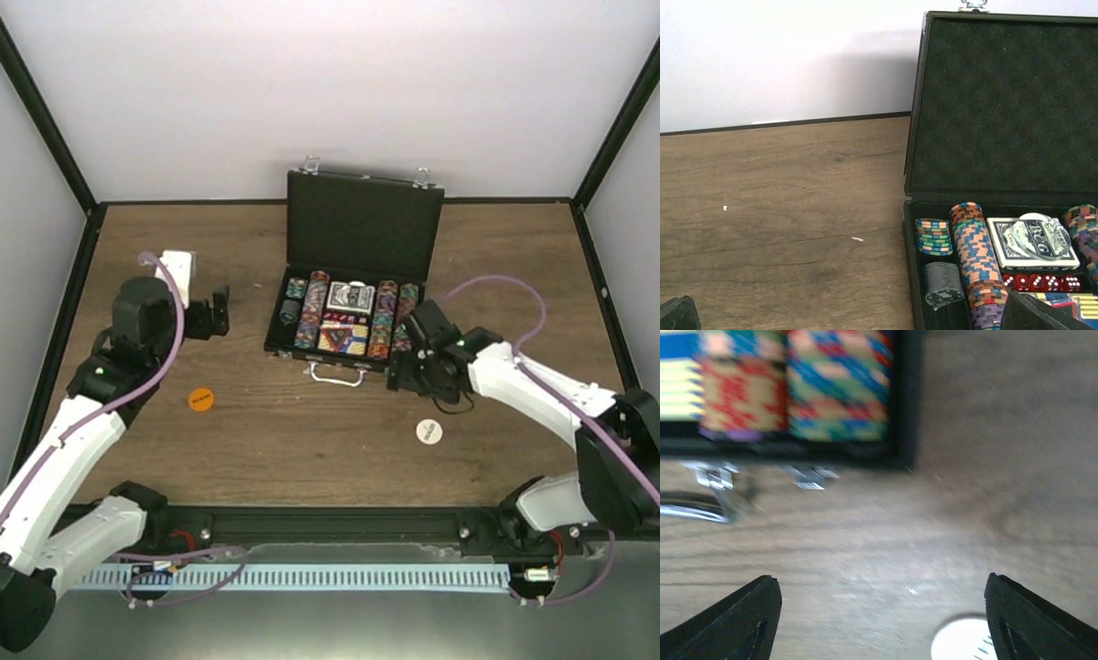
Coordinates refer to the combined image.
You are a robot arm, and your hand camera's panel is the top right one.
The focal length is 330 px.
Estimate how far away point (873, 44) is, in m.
0.505
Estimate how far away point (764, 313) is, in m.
0.350
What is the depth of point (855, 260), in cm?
39.4
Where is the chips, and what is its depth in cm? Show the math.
Pixel: (979, 268)
Edge pixels: (965, 290), (1002, 281)
Apparent size = √((1002 − 965)² + (290 − 281)²) = 38 px
Actual size ≈ 3.8 cm
Distance = focal length × actual size ÷ apparent size = 330 × 3.8 ÷ 38 = 33.0 cm
